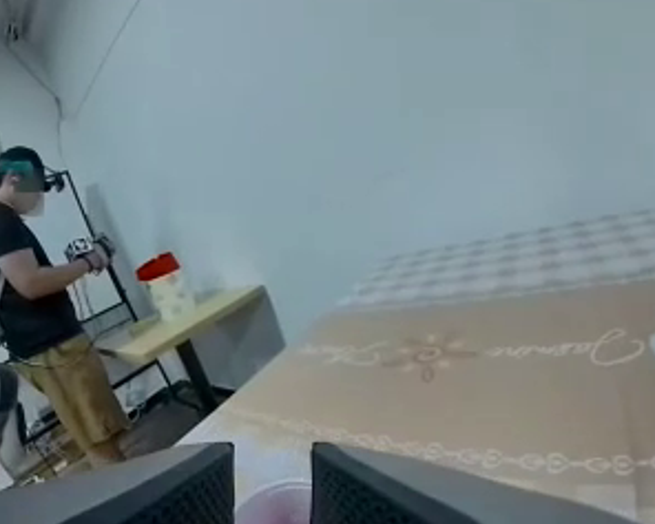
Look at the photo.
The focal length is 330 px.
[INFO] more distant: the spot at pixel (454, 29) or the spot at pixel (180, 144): The spot at pixel (180, 144)
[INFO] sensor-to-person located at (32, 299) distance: 84 centimeters
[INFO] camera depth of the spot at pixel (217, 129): 120 centimeters
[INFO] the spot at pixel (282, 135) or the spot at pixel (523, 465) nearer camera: The spot at pixel (523, 465)
